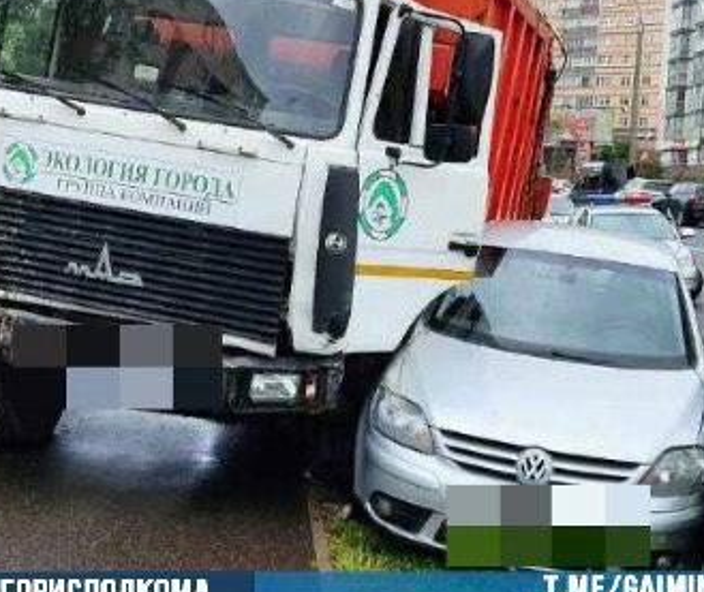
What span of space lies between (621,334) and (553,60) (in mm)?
6040

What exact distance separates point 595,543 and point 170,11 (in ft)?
10.3

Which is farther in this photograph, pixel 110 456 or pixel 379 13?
pixel 110 456

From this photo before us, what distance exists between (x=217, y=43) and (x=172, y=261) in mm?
1056

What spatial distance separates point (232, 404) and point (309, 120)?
1.38 m

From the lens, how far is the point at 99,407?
20.1ft

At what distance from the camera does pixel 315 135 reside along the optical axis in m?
6.04

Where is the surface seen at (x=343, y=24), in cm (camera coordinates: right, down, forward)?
(-4, -130, 619)

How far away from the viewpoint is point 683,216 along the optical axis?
4231cm

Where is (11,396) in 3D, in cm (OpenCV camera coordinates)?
(-193, 57, 735)

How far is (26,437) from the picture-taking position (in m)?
7.66

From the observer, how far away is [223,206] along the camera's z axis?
5.94m

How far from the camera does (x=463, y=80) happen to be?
650 cm

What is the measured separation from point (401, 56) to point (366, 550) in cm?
243

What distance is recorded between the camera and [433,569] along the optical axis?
575cm

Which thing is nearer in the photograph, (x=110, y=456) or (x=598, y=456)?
(x=598, y=456)

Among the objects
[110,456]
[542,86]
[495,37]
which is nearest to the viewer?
[495,37]

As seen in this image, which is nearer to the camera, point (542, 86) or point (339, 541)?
point (339, 541)

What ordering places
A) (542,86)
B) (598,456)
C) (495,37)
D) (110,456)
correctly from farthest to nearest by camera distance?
(542,86) → (110,456) → (495,37) → (598,456)

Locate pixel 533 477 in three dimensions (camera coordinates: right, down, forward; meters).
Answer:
(0.77, 0.77, 5.47)

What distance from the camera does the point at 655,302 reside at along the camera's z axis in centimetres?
713

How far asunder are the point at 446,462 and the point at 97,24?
2675 mm

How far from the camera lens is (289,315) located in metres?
5.99
